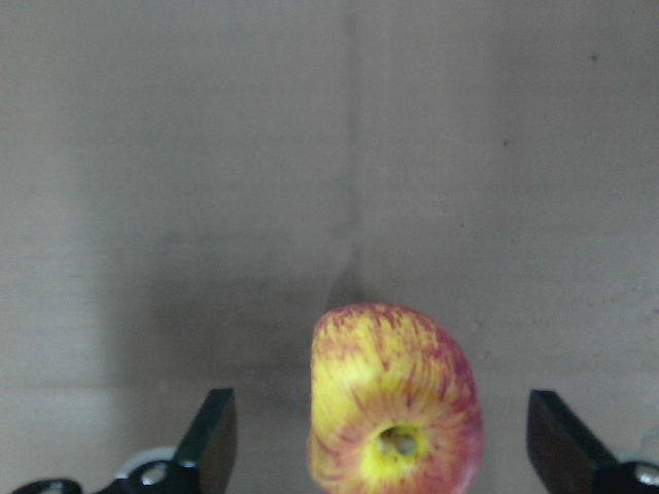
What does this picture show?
A red and yellow apple sits on a plain greyish surface between the two dark jaws of a gripper.
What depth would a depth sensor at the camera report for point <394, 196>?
19.5 cm
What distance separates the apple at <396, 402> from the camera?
14.2 cm
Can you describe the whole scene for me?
The camera looks at a mostly bare, greyish-brown surface with faint shadows and a few small dark specks. Near the bottom is an apple with red and yellow streaked skin, with a dark gripper finger on either side of it.
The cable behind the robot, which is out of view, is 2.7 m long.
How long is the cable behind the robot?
The cable behind the robot is 2.7 m long.
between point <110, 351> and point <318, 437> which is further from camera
point <110, 351>
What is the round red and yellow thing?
An apple
